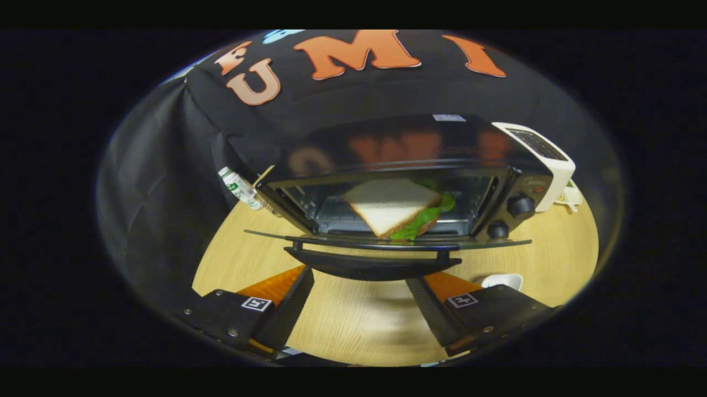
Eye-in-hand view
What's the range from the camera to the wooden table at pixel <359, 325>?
22.6 cm.

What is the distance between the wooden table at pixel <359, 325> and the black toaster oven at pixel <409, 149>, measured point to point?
30.0 cm.

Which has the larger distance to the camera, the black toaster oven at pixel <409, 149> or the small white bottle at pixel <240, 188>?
The small white bottle.

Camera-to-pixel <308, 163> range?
23.1 cm.

